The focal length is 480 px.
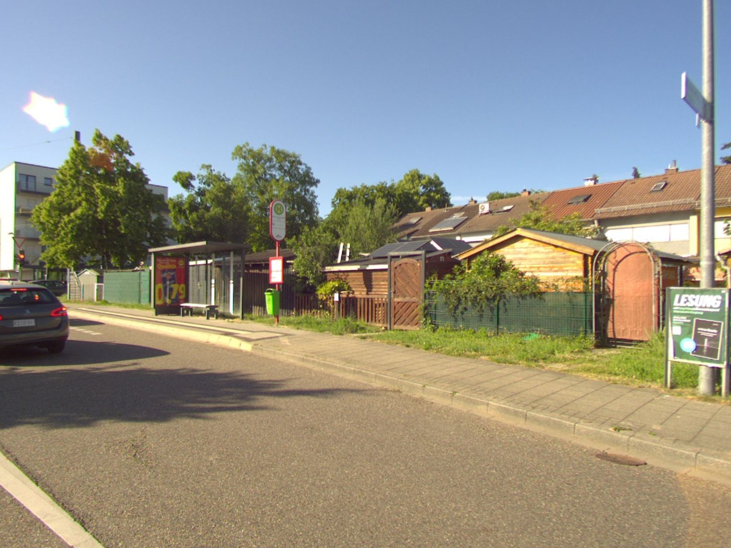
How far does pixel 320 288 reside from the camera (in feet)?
49.0

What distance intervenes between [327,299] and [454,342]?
577cm

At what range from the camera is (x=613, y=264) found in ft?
32.7

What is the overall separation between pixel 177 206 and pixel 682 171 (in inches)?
1390

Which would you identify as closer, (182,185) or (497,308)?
(497,308)

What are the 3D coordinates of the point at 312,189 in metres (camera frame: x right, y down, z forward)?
(-4.84, -7.39, 43.14)

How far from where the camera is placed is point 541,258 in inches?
451

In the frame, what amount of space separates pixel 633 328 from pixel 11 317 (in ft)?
38.1

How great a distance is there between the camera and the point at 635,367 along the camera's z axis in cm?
729

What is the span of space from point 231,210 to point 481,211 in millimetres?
19578

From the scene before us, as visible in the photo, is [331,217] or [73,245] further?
[331,217]

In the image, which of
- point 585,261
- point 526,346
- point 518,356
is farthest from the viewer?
point 585,261

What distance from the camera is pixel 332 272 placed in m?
15.4

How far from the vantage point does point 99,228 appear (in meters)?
32.5

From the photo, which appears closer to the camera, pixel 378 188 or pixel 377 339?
pixel 377 339

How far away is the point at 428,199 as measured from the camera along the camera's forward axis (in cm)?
5720

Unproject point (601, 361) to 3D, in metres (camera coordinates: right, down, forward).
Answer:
(3.78, 1.37, 8.02)

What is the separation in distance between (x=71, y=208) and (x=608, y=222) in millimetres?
33544

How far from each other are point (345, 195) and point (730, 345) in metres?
41.8

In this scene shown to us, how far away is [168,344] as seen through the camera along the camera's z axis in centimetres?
1126

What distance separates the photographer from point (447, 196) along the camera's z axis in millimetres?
58838

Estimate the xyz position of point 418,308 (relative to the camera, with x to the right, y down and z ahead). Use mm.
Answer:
(1370, 864, 12601)

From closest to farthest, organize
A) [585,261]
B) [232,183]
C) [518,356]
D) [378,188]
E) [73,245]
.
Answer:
1. [518,356]
2. [585,261]
3. [73,245]
4. [232,183]
5. [378,188]
